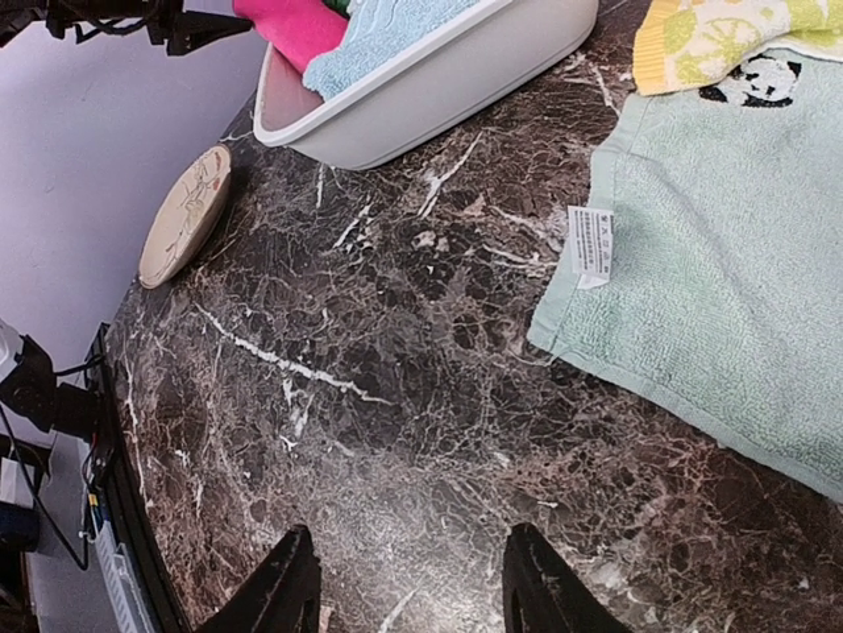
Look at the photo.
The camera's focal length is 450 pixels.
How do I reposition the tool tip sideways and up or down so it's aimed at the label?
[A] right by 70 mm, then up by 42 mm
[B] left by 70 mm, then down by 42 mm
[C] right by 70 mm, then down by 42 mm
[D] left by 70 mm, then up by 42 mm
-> A
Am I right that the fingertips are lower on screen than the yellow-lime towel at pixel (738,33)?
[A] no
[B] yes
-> B
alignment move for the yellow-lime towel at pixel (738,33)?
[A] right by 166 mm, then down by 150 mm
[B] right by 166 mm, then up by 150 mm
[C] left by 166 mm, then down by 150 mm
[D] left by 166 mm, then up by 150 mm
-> B
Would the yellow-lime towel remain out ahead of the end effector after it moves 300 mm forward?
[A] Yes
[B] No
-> B
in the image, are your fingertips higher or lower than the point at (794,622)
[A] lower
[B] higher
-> B
